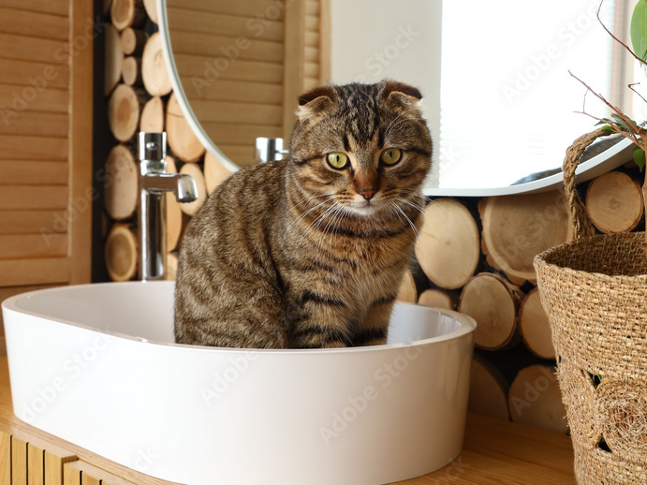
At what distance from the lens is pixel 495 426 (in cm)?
111

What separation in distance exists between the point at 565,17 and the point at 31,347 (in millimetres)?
892

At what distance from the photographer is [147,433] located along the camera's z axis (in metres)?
0.89

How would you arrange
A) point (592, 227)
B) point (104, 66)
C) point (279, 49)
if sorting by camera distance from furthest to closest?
1. point (104, 66)
2. point (279, 49)
3. point (592, 227)

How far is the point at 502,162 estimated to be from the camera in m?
1.09

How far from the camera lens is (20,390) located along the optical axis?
1087 mm

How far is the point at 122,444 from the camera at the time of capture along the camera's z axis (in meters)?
0.92

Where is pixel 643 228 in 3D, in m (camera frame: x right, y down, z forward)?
(0.42, -0.02, 0.97)

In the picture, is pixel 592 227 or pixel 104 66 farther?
pixel 104 66

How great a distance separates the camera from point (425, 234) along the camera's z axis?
4.02ft

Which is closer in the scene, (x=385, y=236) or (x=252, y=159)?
(x=385, y=236)

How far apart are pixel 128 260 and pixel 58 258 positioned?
0.55 ft

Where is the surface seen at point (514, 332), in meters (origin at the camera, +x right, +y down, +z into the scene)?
(0.29, 0.14, 1.12)

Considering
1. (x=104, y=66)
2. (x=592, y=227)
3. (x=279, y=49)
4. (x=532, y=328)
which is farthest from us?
(x=104, y=66)

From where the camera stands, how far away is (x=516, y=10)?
105 centimetres

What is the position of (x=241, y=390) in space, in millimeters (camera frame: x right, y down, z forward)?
(-95, 170, 833)

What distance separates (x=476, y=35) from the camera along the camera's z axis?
43.1 inches

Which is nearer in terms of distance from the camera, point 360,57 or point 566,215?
point 566,215

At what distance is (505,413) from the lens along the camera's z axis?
45.2 inches

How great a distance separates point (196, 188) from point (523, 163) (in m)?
0.69

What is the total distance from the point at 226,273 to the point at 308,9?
1.93 ft

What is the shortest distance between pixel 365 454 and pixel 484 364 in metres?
0.37

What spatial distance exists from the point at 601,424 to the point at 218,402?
41 centimetres
